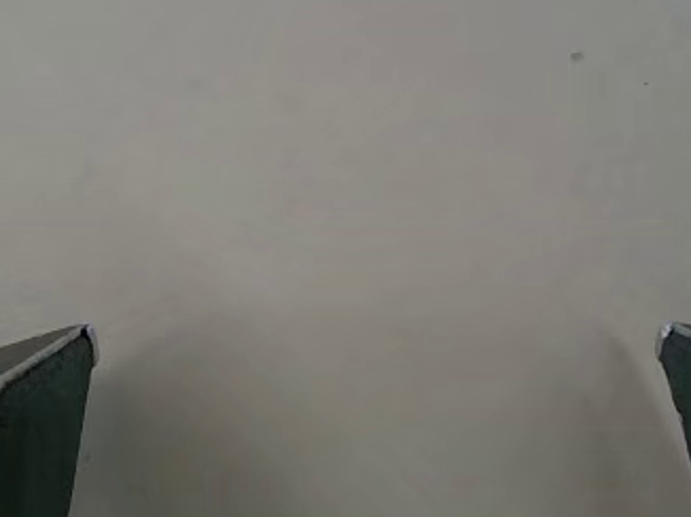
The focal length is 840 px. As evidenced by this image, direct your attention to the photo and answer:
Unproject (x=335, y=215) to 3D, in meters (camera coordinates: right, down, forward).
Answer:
(-0.001, -0.006, 0.125)

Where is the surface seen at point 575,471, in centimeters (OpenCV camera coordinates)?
(3.0, 2.8, 10.8)

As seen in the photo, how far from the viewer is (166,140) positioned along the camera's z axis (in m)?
0.130

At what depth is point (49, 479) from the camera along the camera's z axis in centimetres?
8.2

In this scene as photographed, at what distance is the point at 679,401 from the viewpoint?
98 mm

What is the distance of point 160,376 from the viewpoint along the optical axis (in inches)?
4.35

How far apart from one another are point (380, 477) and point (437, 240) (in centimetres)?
3.6

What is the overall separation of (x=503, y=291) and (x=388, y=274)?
0.017 m

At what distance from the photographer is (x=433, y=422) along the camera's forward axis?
11.0cm

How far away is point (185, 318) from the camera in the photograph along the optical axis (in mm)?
115

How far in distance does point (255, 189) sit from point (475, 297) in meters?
0.037

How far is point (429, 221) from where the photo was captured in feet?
0.412

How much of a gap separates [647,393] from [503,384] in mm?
19

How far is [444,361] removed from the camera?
0.114 metres

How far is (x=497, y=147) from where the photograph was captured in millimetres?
134

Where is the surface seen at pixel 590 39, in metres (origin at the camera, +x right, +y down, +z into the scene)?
(0.042, -0.038, 0.147)

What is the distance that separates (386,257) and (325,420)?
2.6 centimetres
